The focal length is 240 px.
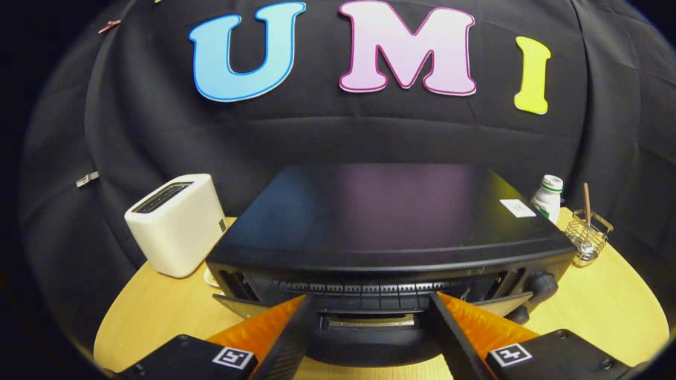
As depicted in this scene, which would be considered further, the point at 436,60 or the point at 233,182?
the point at 233,182

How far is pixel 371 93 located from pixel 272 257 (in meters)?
0.514

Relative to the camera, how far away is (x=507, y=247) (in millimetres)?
146

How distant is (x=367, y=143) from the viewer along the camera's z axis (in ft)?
1.962

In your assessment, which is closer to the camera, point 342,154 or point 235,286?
point 235,286

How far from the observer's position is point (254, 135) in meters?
0.590

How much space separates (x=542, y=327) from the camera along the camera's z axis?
0.195 meters

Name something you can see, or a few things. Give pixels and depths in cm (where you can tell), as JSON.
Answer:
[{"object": "round knob", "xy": [541, 286], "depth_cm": 13.9}, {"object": "wooden counter", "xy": [592, 309]}, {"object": "white sticker", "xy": [517, 208], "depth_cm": 19.7}, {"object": "oven door", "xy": [369, 338]}, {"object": "white box-shaped toaster", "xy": [177, 223], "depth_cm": 35.3}, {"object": "toaster oven", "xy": [388, 220], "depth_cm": 19.4}]

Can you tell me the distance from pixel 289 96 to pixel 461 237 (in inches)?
21.09

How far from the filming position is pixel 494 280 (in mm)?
148

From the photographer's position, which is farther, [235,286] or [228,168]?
[228,168]

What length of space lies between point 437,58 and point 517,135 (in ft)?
1.163

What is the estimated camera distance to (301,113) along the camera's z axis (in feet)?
1.860

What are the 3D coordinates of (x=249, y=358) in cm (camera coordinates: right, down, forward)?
(-3.7, 7.1, 6.5)

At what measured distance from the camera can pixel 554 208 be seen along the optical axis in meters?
0.281

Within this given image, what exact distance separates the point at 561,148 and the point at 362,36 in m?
0.769

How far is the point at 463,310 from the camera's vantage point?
0.104m

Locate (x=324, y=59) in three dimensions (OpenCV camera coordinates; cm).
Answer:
(-4.6, -35.7, 50.6)
